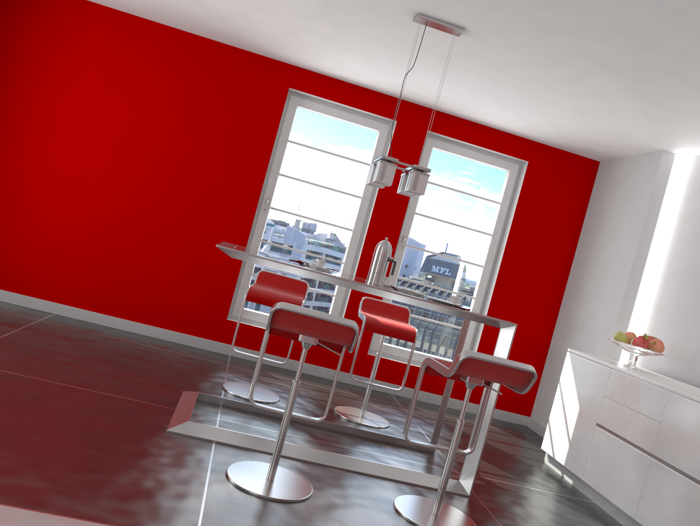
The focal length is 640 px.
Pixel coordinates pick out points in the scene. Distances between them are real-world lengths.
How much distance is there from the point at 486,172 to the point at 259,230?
2197mm

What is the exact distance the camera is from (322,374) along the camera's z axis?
18.9 feet

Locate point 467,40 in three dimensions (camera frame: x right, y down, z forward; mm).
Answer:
(728, -1378, 3967)

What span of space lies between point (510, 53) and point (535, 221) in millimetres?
2341

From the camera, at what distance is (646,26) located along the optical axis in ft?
10.4

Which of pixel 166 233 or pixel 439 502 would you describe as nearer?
pixel 439 502

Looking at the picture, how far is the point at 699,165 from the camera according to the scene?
4979mm

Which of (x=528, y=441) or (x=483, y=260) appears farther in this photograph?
(x=483, y=260)

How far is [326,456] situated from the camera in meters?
3.50

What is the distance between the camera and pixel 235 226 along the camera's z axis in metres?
5.59

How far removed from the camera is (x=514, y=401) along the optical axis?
6.07 m

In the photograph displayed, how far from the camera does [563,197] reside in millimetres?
6029

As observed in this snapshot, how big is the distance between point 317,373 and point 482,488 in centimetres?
224

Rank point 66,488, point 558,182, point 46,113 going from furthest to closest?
1. point 558,182
2. point 46,113
3. point 66,488

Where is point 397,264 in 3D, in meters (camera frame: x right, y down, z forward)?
(0.44, 0.02, 5.93)

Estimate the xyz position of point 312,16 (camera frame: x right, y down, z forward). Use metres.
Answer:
(-0.25, -1.65, 4.26)

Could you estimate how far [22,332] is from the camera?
4491mm

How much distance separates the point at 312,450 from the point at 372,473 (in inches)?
13.6

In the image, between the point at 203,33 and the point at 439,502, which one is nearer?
the point at 439,502

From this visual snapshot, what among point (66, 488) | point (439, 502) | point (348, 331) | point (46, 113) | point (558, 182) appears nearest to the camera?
point (66, 488)

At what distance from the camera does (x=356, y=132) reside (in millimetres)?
5829

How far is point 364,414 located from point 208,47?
131 inches

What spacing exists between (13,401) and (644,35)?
3657 mm
